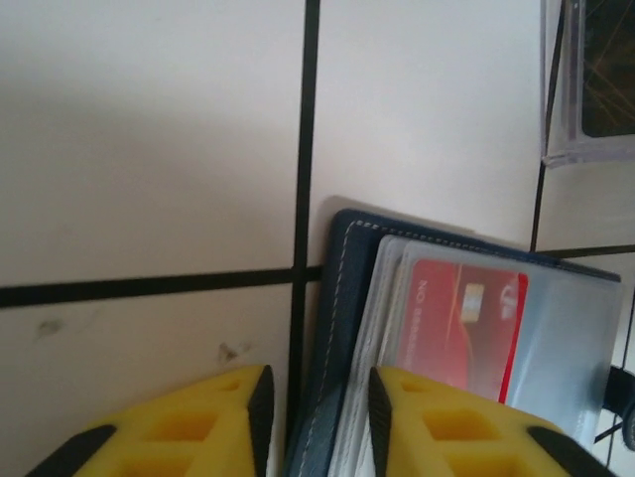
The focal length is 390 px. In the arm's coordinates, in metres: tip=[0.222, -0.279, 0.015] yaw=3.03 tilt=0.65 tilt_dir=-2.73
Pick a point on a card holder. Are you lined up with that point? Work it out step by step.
Card holder: pixel (340, 298)
Where the gripper would land if lowered vertically: (317, 381)
Error right in the image ≈ 0.007 m
Error up in the image ≈ 0.020 m
Image right, in the arm's axes = (cos(yaw), sin(yaw)) = (cos(3.03), sin(3.03)) = (-0.994, 0.111)
Image up, in the arm's axes = (-sin(yaw), cos(yaw)) = (-0.111, -0.994)
Move = error right * image right + error up * image up = 0.007 * (-0.994, 0.111) + 0.020 * (-0.111, -0.994) = (-0.009, -0.019) m
Goal = tip + move = (0.222, -0.279) + (-0.009, -0.019) = (0.213, -0.298) m
Length of the move = sqrt((-0.009)^2 + (-0.019)^2) = 0.021 m
Lined up (within 0.02 m)? 0.021 >= 0.02, so no
